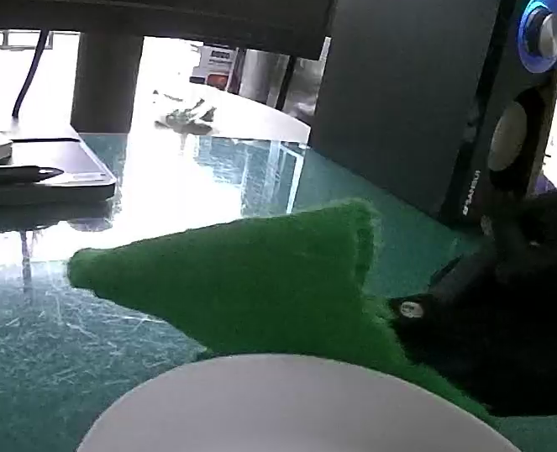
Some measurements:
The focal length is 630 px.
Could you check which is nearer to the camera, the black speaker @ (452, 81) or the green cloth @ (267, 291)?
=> The green cloth sits closer.
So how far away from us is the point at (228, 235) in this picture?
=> 16.6 cm or so.
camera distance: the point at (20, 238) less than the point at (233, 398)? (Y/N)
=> N
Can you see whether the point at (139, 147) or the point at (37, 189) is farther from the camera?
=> The point at (139, 147) is further.
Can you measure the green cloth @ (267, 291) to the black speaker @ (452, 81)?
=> My estimate is 36.6 cm.
